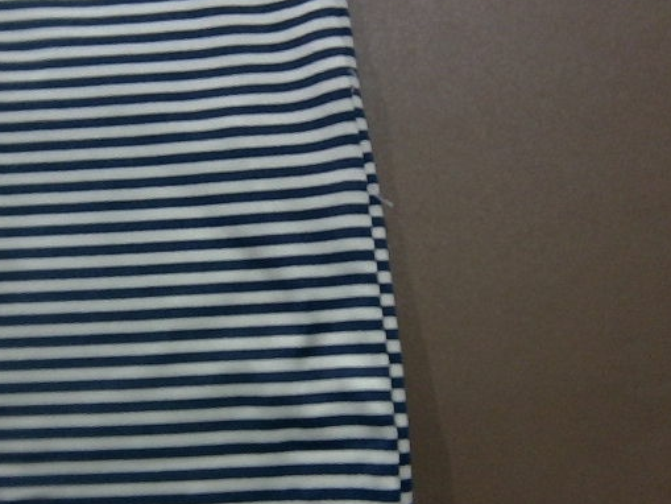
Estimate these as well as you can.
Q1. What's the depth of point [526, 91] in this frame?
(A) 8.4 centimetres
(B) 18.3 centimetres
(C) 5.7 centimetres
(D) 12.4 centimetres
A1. B

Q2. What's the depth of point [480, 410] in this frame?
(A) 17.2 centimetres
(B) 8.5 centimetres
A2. A

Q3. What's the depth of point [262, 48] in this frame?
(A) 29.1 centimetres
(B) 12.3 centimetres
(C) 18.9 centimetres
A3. C

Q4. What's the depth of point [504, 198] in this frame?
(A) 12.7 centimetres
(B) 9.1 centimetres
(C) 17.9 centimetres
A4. C

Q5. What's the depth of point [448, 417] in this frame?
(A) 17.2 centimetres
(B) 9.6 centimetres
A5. A

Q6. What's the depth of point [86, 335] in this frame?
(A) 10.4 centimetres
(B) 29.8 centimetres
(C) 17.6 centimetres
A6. C

